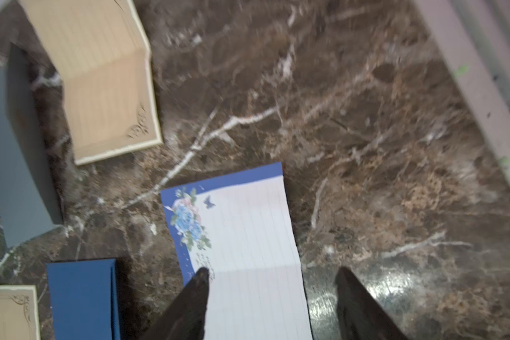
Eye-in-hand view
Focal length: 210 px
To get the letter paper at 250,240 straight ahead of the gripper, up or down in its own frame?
Down.
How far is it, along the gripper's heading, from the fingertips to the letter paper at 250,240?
~0.080 m.
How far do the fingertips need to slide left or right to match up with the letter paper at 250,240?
Left 0.021 m.
